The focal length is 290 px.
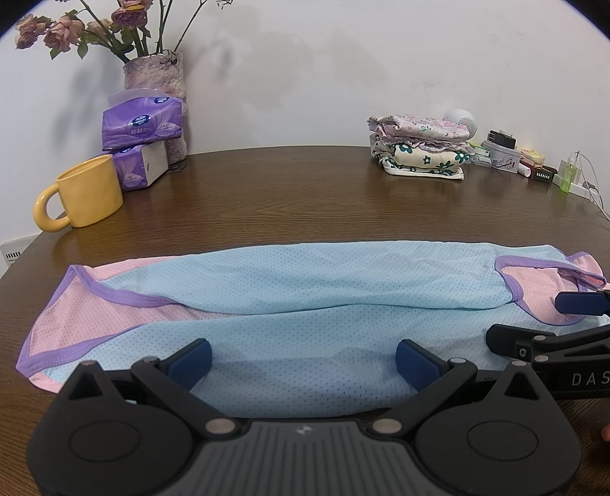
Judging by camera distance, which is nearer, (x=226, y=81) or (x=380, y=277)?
(x=380, y=277)

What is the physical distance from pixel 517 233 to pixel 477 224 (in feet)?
0.21

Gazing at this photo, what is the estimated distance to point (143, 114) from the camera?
13.15 inches

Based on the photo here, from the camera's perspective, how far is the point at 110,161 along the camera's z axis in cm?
30.1

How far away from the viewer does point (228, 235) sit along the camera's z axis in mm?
268

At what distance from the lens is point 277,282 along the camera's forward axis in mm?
198

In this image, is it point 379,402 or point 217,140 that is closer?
point 379,402

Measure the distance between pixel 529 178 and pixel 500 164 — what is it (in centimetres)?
10.8

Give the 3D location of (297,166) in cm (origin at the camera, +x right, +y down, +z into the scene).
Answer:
(-1.3, -18.2, 44.7)

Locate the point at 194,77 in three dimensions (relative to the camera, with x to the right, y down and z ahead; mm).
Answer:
(-245, -441, 478)

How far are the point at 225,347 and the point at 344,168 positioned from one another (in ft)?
1.26

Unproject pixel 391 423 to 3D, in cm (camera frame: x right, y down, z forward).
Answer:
(2.2, 3.7, 6.2)

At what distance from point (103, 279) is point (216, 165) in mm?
342

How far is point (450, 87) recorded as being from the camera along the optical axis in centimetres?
51.9

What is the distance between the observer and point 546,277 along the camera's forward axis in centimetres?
20.7

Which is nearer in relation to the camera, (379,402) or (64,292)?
(379,402)

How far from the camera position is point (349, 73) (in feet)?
1.66

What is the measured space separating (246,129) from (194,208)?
352mm

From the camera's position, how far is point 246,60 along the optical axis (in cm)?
47.1

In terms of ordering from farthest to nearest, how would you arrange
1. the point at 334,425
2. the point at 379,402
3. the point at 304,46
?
the point at 304,46 > the point at 379,402 > the point at 334,425

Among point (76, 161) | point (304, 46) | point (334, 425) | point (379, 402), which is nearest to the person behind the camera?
point (334, 425)

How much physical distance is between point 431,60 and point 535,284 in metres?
0.60

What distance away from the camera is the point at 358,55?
479 millimetres
